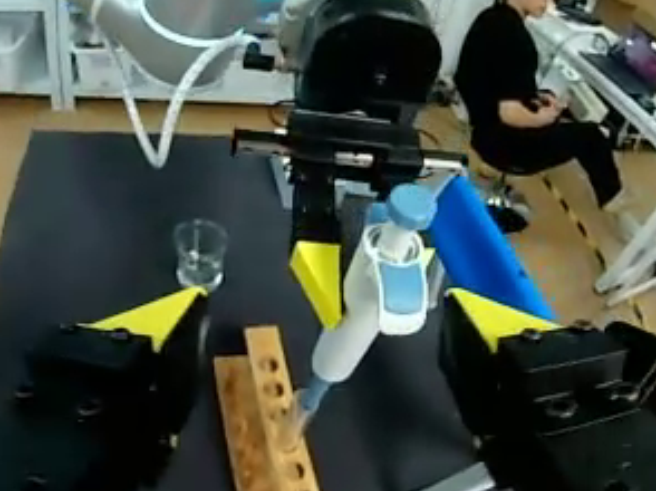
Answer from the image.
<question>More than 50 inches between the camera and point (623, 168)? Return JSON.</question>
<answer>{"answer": true}</answer>
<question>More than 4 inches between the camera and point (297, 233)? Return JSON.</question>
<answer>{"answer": true}</answer>
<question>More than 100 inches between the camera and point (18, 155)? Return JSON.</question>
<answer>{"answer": false}</answer>
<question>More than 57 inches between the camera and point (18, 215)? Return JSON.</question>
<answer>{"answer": false}</answer>
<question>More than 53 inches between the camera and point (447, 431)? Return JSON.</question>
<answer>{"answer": false}</answer>
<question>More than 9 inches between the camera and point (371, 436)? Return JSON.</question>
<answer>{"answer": true}</answer>
